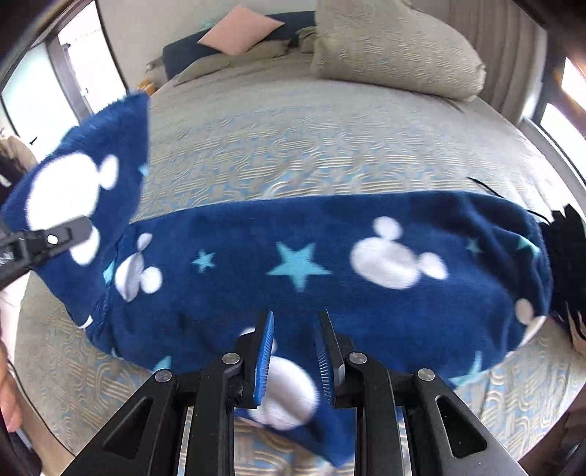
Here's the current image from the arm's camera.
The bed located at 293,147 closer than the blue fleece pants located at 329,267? No.
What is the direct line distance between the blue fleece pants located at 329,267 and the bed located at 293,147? 293 mm.
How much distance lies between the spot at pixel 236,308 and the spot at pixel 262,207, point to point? 117 mm.
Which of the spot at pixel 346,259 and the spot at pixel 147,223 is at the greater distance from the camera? The spot at pixel 147,223.
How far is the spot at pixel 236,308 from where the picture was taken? 187 mm.
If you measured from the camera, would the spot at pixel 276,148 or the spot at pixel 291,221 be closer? The spot at pixel 291,221.
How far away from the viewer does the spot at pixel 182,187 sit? 365 mm.
